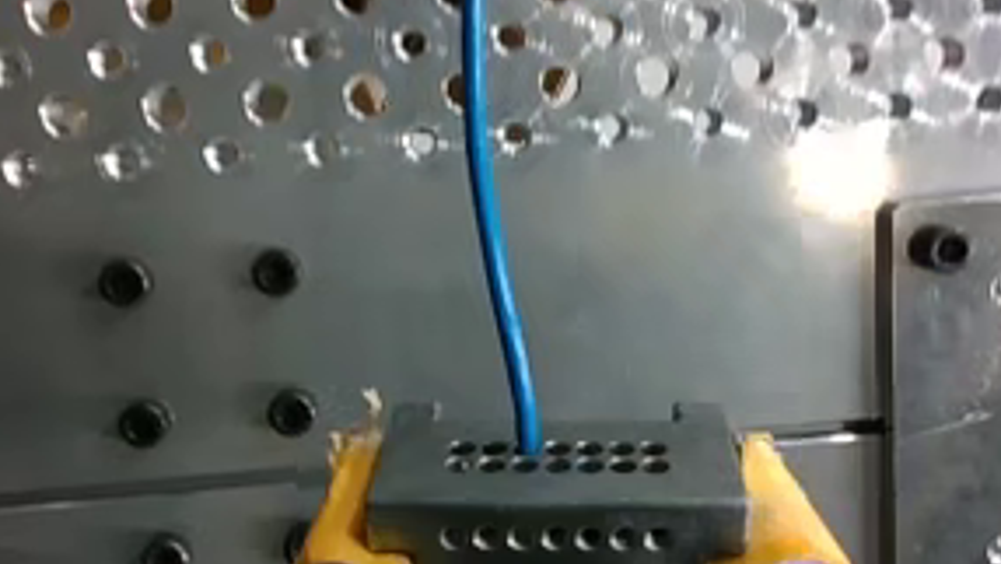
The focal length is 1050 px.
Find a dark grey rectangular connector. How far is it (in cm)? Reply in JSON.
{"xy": [621, 506], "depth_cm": 11.0}
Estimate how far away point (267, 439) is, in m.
0.227
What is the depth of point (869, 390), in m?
0.234
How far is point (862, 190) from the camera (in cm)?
22.6
